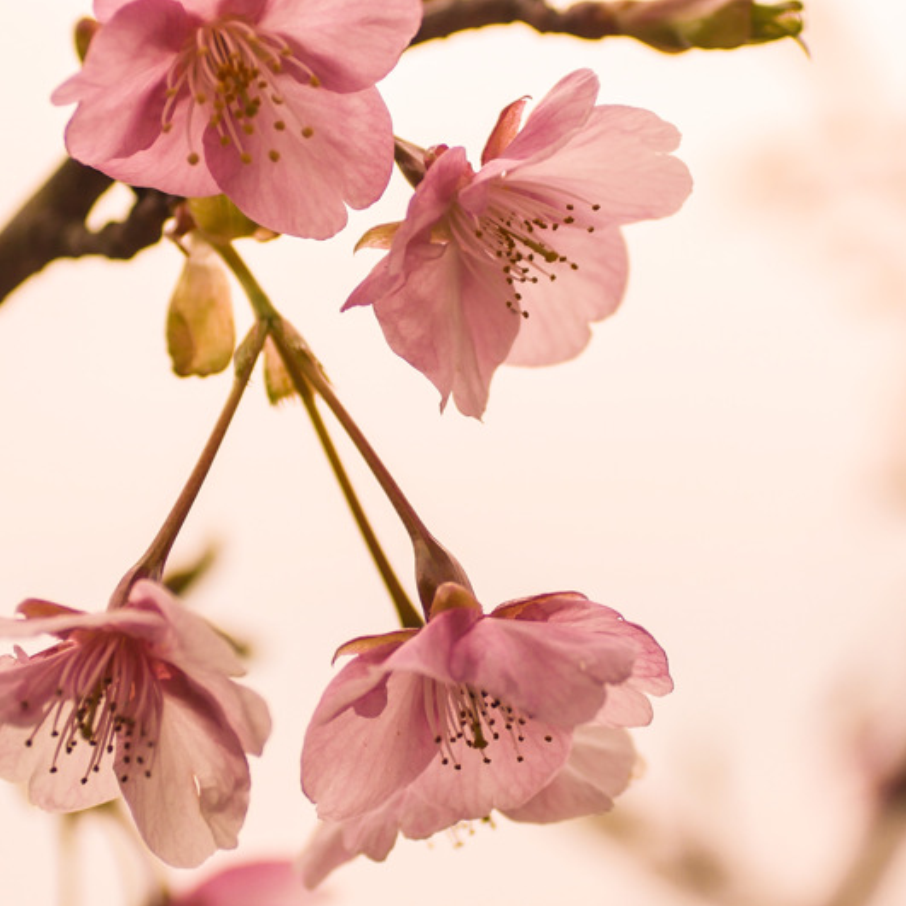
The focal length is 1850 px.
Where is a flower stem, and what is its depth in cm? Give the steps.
Position in the image: (318, 383)
Endpoints: (202, 232), (429, 608)
Size in pixels = √((429 - 202)² + (608 - 232)²) = 439 px
Real size ≈ 3.5 cm
Depth = focal length · real size / size in pixels = 1850 · 3.5 / 439 = 14.7 cm
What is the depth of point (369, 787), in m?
0.147
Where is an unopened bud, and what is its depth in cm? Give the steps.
Position in the image: (707, 19)
Endpoints: (615, 19), (801, 17)
Size in pixels = √((801 - 615)² + (19 - 17)²) = 186 px
Real size ≈ 1.4 cm
Depth = focal length · real size / size in pixels = 1850 · 1.4 / 186 = 13.9 cm
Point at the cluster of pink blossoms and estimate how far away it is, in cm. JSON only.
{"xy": [410, 696], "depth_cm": 15.3}
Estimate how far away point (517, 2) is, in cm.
14.7
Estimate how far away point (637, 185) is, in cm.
16.5
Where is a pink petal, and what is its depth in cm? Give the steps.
Position in the image: (451, 323)
Endpoints: (435, 246), (471, 417)
Size in pixels = √((471 - 435)² + (417 - 246)²) = 175 px
Real size ≈ 1.4 cm
Depth = focal length · real size / size in pixels = 1850 · 1.4 / 175 = 14.8 cm
